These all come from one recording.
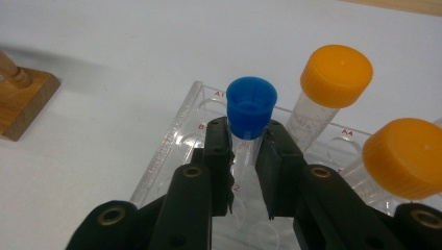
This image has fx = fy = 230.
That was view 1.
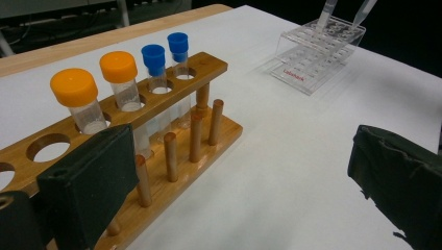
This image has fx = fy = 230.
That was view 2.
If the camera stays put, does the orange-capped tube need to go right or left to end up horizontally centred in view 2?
right
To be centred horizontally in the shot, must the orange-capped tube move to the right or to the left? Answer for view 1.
left
